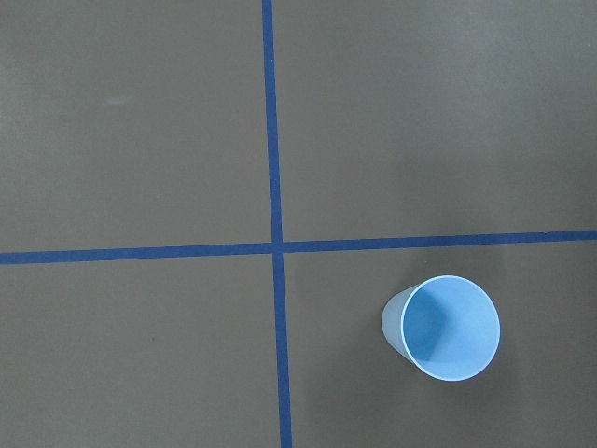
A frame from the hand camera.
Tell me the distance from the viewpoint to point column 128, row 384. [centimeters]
around 37.1 centimeters

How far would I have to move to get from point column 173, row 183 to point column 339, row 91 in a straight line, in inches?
around 7.3 inches

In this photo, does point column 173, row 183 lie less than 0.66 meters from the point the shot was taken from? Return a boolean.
true

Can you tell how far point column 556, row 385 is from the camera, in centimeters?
around 41.3 centimeters

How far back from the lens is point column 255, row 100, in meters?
around 0.423 meters

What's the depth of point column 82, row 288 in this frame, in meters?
around 0.378 meters

